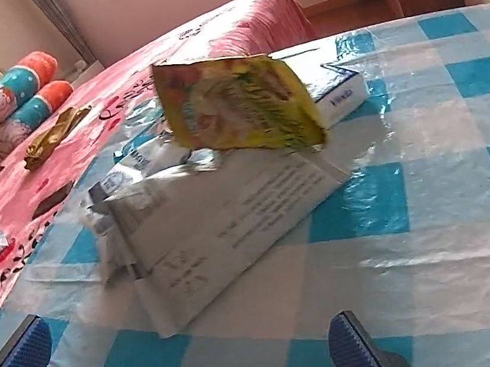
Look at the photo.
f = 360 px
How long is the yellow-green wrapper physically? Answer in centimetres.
8.2 centimetres
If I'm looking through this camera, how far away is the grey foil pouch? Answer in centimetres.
19.2 centimetres
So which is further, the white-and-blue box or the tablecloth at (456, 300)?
The white-and-blue box
